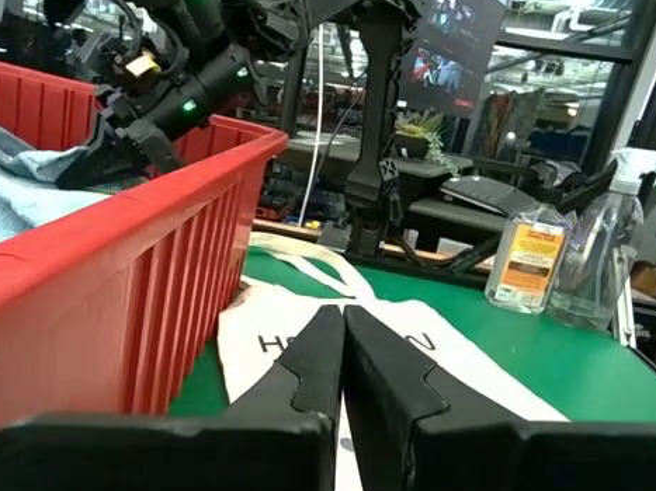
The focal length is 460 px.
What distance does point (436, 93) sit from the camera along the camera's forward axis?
4.231 feet

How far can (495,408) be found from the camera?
62mm

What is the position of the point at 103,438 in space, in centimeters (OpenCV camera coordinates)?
(-1.8, 1.5, 3.4)

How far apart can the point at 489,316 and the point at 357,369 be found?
2.051 feet

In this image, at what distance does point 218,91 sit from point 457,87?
1.109 m

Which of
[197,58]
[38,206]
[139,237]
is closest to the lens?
[139,237]

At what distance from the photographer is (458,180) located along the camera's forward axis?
1222mm

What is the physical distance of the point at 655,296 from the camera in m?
1.304

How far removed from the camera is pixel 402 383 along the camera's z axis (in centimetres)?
6.9

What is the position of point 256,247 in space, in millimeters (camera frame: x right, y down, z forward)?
(-119, 4, 738)

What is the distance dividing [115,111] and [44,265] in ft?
1.099

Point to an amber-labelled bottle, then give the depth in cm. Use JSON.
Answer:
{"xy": [526, 260], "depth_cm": 68.1}

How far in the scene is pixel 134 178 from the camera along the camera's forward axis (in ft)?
1.340

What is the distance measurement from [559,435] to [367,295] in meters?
0.600

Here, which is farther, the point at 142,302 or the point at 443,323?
the point at 443,323

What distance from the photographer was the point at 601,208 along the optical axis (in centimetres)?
66.7

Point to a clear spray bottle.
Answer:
(607, 233)

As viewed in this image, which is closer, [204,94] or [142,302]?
[142,302]

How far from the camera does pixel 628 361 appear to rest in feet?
1.982
